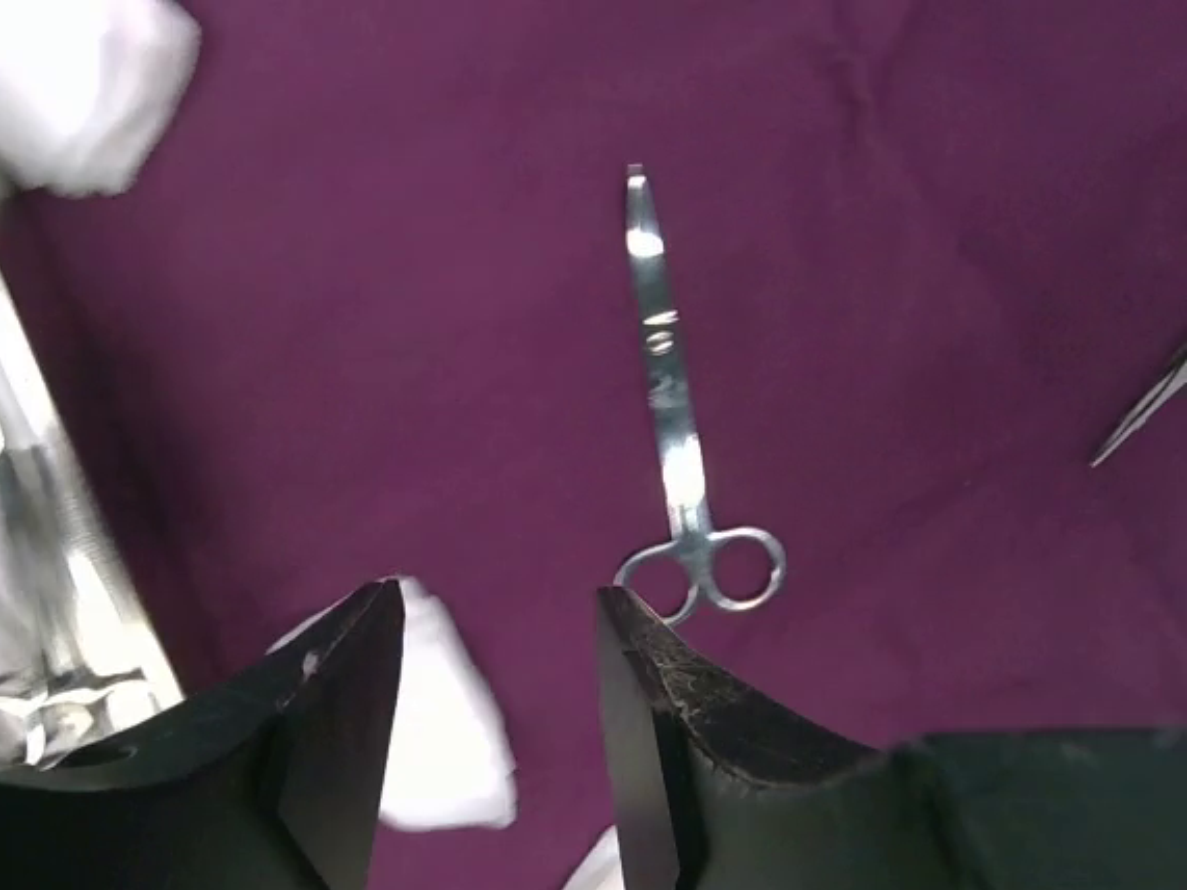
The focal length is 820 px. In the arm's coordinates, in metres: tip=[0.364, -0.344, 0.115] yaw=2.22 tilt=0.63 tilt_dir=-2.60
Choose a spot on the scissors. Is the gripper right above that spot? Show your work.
Scissors: pixel (695, 541)
Going straight down, the gripper lands at: (482, 483)
Gap right in the image ≈ 0.065 m
Gap up in the image ≈ -0.020 m
Image right, in the arm's axes = (cos(yaw), sin(yaw)) = (cos(2.22), sin(2.22)) = (-0.605, 0.797)
Image up, in the arm's axes = (-sin(yaw), cos(yaw)) = (-0.797, -0.605)
Move = gap right × image right + gap up × image up = 0.065 × (-0.605, 0.797) + (-0.020) × (-0.797, -0.605) = (-0.023, 0.064) m
Goal = tip + move = (0.364, -0.344) + (-0.023, 0.064) = (0.341, -0.280) m
Length of the move = √((-0.023)² + 0.064²) = 0.068 m
Lined up (within 0.02 m)? 0.068 ≥ 0.02, so no
